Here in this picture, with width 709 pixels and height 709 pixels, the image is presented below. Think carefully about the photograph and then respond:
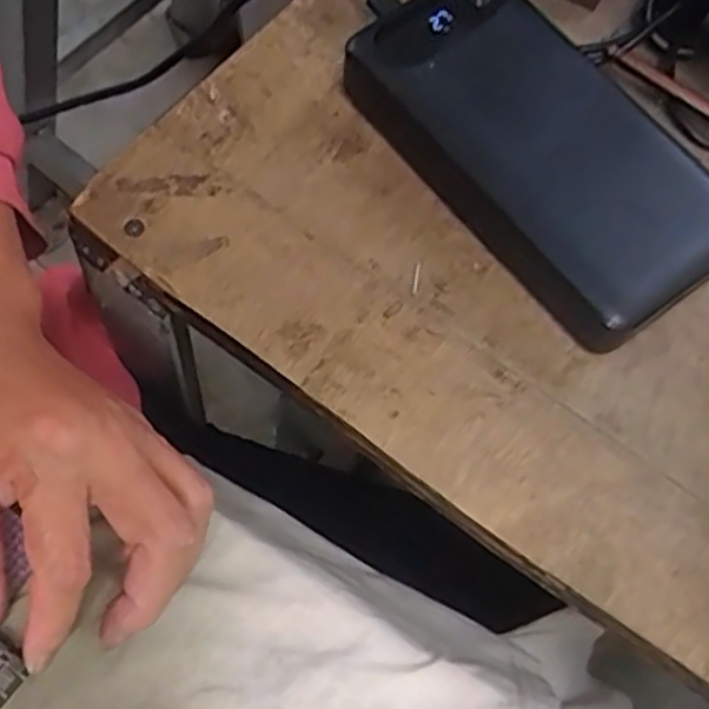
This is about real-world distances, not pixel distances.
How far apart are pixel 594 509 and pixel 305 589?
0.345ft

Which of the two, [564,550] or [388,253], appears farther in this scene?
[388,253]

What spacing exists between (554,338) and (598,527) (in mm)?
71

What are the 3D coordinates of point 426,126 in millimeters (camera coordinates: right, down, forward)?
(26, -83, 310)

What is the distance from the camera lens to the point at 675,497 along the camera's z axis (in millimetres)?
276

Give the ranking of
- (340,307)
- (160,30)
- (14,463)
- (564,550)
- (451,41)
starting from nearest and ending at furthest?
(14,463) < (564,550) < (340,307) < (451,41) < (160,30)

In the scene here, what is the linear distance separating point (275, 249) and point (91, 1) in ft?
4.27

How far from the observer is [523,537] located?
26.4cm

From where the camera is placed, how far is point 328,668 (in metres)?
0.26

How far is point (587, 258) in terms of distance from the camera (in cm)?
29.4

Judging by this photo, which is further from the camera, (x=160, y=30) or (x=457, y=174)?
(x=160, y=30)

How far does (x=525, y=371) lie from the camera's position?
293 millimetres

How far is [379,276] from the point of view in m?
0.31

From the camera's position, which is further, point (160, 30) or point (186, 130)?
point (160, 30)

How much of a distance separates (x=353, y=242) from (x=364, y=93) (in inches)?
2.52

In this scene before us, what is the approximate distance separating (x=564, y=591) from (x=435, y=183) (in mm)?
162

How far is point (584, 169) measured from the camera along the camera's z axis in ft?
1.01

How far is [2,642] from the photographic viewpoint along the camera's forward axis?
0.25 m

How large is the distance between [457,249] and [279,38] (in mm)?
124

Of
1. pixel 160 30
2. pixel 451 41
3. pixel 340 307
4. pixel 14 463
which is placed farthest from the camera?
pixel 160 30

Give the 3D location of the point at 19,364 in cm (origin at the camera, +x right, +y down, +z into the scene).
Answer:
(-11.4, 0.3, 26.3)

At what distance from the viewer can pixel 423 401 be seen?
28.4cm

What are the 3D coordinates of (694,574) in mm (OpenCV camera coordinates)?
(112, 73, 264)
